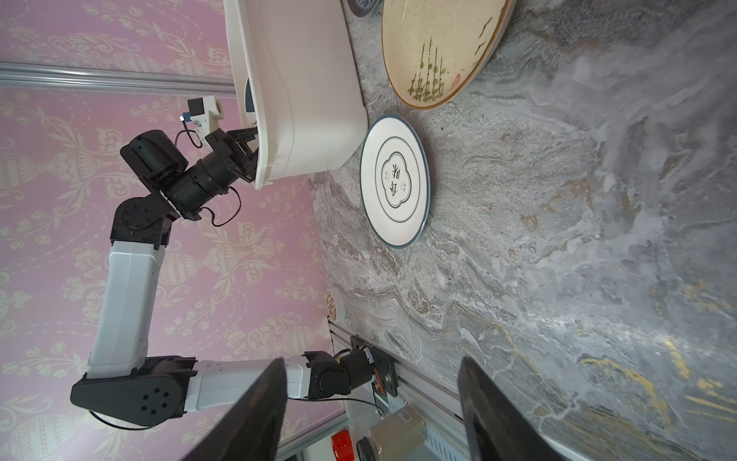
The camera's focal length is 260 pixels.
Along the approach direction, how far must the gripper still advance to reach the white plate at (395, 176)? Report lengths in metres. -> ~0.319 m.
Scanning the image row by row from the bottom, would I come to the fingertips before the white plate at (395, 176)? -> Yes.
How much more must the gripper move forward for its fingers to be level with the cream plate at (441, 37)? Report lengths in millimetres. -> ~266 mm.
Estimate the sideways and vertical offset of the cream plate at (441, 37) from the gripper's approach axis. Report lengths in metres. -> Right: 0.075 m, up: 0.133 m.
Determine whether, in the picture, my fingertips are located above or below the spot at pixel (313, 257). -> Below.
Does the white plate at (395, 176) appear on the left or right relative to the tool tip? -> Right.
